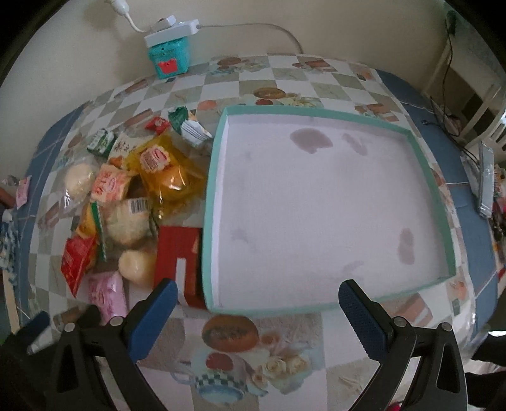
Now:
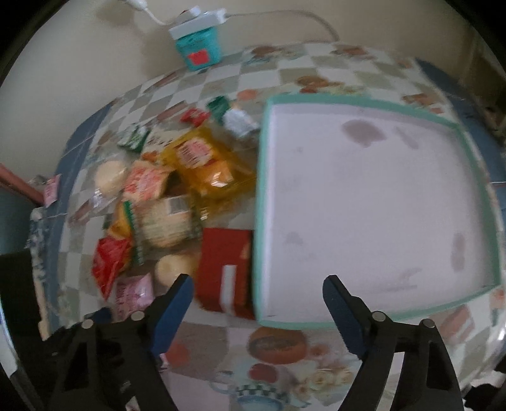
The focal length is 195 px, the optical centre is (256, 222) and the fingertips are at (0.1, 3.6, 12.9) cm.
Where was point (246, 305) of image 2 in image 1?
[196, 295]
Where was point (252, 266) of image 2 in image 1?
[201, 260]
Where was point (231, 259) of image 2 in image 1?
[183, 254]
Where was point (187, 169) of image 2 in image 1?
[148, 174]
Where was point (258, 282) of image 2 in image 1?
[207, 274]
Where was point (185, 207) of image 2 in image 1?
[144, 208]
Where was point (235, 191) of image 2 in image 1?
[188, 194]
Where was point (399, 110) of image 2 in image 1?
[350, 119]
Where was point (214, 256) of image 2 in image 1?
[168, 251]
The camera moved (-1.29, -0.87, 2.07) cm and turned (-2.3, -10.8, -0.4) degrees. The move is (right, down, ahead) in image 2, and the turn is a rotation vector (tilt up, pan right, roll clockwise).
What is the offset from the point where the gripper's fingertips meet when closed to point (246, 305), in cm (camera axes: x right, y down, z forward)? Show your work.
In image 1: (196, 295)
Lens distortion: small
Corrected for the turn = (196, 295) rotated by (2.3, 10.8, 0.4) degrees = (235, 283)
Parallax in y = 283 - 305 = -22 px
Pixels from centre = 283 - 222 = 61 px
Depth = (focal length * move down - pixels from centre * move ahead) / parallax = (195 * (-0.87) - 61 * 2.07) / (-22) = (-169.65 - 126.27) / (-22) = -295.92 / (-22) = 13.5 cm
Right of the camera ≈ -0.7 cm
Down from the camera ≈ 6.1 cm
Offset = (right, down, depth) - fingertips = (-0.7, 6.1, 13.5) - (0.1, 3.6, 12.9) = (-0.8, 2.5, 0.6) cm
Between the fingers? no
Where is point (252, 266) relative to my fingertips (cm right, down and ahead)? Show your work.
In image 1: (201, 260)
Lens distortion: small
Corrected for the turn = (201, 260) rotated by (2.3, 10.8, 0.4) degrees = (239, 251)
Parallax in y = 251 - 266 = -15 px
Pixels from centre = 251 - 222 = 29 px
Depth = (focal length * move down - pixels from centre * move ahead) / parallax = (195 * (-0.87) - 29 * 2.07) / (-15) = (-169.65 - 60.03) / (-15) = -229.68 / (-15) = 15.3 cm
Right of the camera = (x - centre x) * depth / focal length = (252 - 256) * 15.3 / 195 = -0.3 cm
Down from the camera = (y - centre y) * depth / focal length = (266 - 222) * 15.3 / 195 = 3.5 cm
Offset = (right, down, depth) - fingertips = (-0.3, 3.5, 15.3) - (0.1, 3.6, 12.9) = (-0.4, -0.1, 2.4) cm
Between the fingers? no
